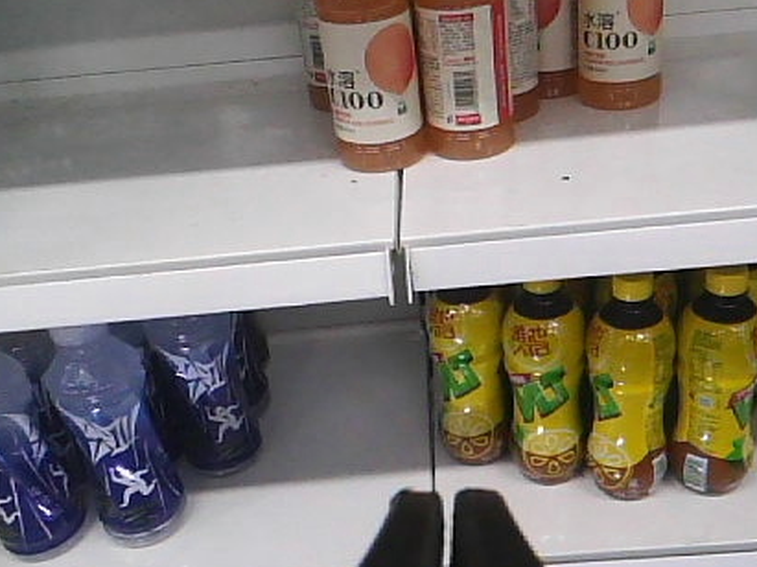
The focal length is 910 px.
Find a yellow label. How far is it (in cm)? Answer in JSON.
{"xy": [721, 358], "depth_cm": 68.0}
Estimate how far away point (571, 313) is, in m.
0.703
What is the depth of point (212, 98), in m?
0.799
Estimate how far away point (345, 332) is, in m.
1.013
